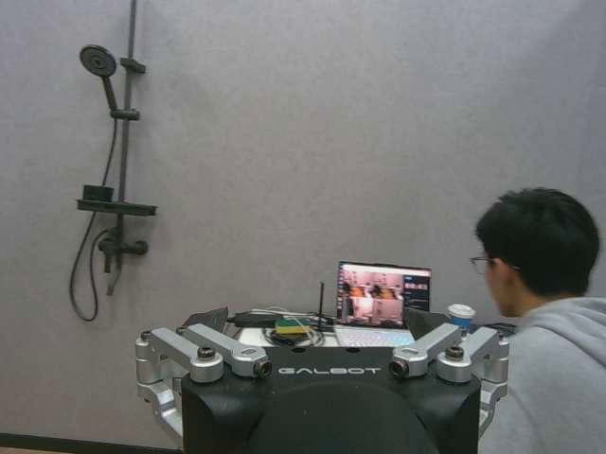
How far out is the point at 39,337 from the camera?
159.1 cm

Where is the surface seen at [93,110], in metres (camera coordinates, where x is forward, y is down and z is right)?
(1.500, -0.487, -0.836)

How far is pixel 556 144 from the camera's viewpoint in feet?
4.834

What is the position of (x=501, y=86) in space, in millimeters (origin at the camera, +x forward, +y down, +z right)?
(1458, -567, 800)

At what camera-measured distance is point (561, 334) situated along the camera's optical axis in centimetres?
57.7

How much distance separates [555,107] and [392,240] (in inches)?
32.59

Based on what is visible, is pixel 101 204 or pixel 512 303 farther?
pixel 101 204

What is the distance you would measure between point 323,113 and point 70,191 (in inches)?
42.94

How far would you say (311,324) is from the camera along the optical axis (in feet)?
4.368

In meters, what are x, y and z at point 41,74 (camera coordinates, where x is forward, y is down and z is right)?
(1.489, -0.630, -1.042)

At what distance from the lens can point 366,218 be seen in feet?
4.990

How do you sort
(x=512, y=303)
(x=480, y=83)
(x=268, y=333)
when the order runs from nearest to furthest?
(x=512, y=303), (x=268, y=333), (x=480, y=83)

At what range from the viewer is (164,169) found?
1518 millimetres

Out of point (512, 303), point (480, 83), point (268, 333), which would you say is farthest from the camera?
point (480, 83)

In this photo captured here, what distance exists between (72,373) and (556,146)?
223.6 cm

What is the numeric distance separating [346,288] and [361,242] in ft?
0.877

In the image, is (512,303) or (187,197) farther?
(187,197)

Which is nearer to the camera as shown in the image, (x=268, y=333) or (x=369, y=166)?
(x=268, y=333)

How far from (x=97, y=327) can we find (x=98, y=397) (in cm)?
31.8

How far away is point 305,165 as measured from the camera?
4.941 feet

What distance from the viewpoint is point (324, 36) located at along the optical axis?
4.776 feet

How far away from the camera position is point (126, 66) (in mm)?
1407

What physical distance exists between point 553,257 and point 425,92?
1.014 meters
